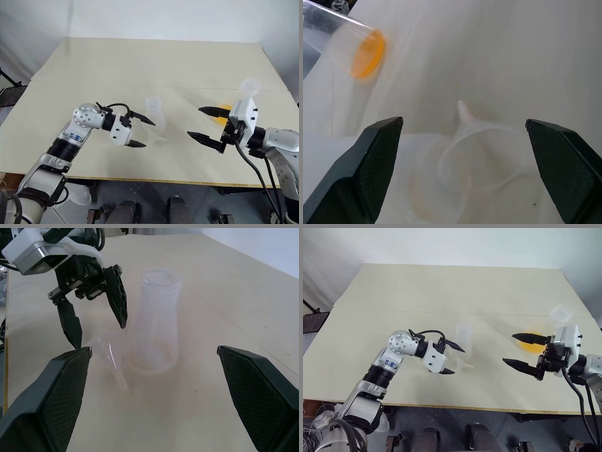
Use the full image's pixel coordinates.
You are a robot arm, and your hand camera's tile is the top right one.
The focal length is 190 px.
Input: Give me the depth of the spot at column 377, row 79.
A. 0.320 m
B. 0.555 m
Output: A. 0.320 m
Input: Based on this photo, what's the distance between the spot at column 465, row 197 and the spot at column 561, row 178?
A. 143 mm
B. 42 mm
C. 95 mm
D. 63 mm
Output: C. 95 mm
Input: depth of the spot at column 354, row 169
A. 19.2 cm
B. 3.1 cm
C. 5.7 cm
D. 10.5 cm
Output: C. 5.7 cm
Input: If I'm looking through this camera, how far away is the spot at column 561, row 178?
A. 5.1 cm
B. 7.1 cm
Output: B. 7.1 cm
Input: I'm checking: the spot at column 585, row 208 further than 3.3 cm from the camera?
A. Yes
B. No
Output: A. Yes
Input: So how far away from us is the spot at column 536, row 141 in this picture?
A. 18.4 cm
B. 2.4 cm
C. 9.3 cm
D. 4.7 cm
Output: C. 9.3 cm
